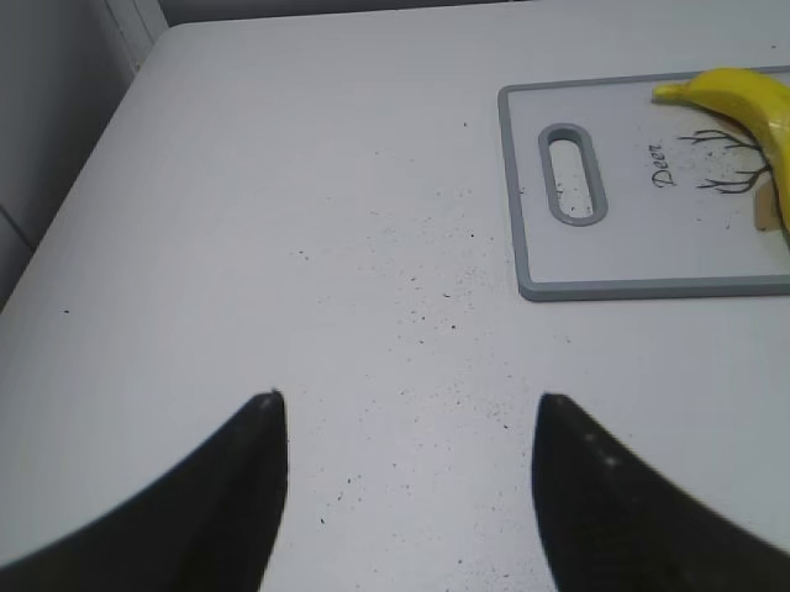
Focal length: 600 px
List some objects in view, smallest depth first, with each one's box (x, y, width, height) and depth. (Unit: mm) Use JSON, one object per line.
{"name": "gray cutting board", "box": [499, 74, 291, 227], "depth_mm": 419}
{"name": "yellow banana", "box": [653, 68, 137, 161], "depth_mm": 444}

